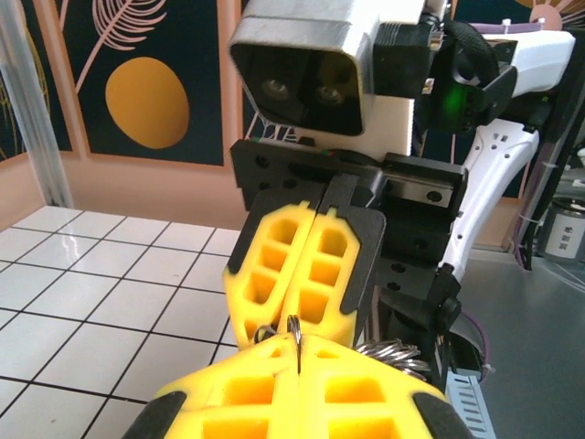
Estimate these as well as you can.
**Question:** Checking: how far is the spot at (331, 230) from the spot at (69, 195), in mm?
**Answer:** Roughly 904 millimeters in a straight line.

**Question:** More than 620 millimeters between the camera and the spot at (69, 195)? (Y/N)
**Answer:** Y

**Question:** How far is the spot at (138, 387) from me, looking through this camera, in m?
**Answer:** Close to 0.429 meters.

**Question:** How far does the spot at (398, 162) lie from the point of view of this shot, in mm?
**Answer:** It's 150 millimeters away.

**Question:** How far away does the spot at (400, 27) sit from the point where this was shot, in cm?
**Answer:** Approximately 10.2 centimeters.

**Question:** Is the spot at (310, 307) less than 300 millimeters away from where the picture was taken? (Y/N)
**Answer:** Y

